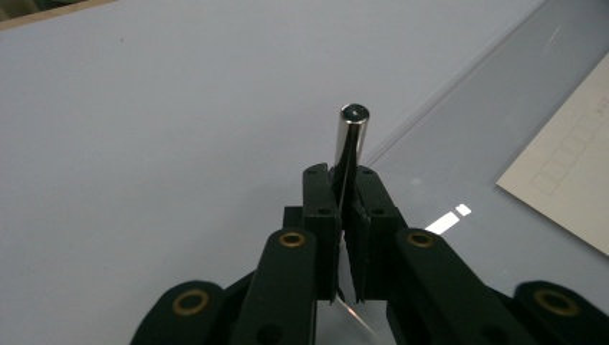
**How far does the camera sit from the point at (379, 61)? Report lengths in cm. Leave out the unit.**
18.8

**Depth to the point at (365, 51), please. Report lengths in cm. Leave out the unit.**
19.4

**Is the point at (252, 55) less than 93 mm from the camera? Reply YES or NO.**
NO

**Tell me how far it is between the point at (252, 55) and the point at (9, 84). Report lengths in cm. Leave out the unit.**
14.2

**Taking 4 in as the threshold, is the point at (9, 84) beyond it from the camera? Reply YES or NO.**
YES

